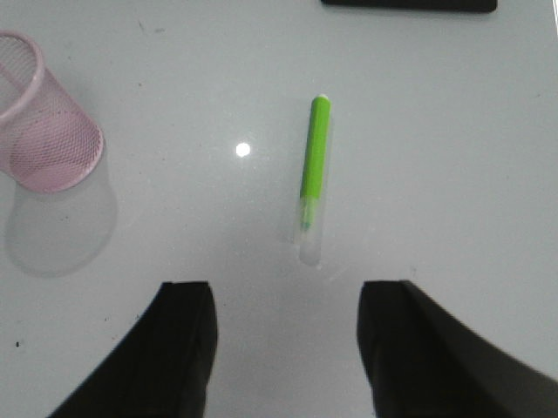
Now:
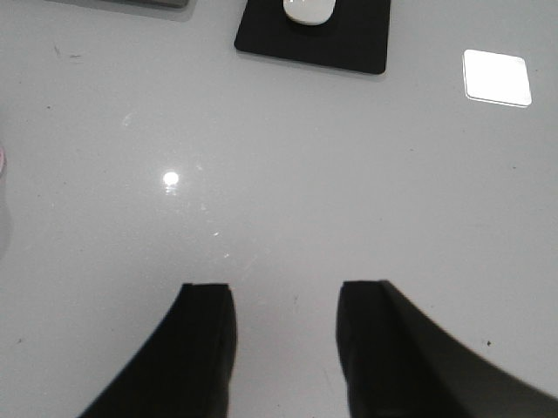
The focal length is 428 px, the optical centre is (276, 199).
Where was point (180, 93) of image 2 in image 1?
[267, 58]
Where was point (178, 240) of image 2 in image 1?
[277, 213]
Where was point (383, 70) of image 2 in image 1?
[494, 8]
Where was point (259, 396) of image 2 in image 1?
hidden
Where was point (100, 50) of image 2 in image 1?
[183, 21]
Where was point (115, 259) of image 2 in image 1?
[217, 233]
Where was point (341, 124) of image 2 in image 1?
[448, 74]
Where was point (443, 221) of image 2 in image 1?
out of view
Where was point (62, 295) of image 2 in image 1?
[169, 271]
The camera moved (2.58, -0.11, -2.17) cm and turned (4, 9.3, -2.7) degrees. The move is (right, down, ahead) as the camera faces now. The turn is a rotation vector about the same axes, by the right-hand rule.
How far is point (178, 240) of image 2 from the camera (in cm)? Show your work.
In image 1: (277, 213)
Lens distortion: small
Corrected for the turn = (277, 213) rotated by (-4, -9.3, 2.7) degrees = (205, 242)
Parallax in x = 205 − 178 = 27 px
Pixels from centre = 205 − 276 = -71 px
Depth = (focal length × move right − pixels from centre × move ahead) ÷ parallax = (428 × 2.58 − (-71) × (-2.17)) ÷ 27 = (1104.24 − 154.07) ÷ 27 = 950.17 ÷ 27 = 35.2 cm
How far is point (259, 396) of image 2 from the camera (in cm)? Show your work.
In image 1: hidden, so can't triangulate
Depth ≈ 30.0 cm
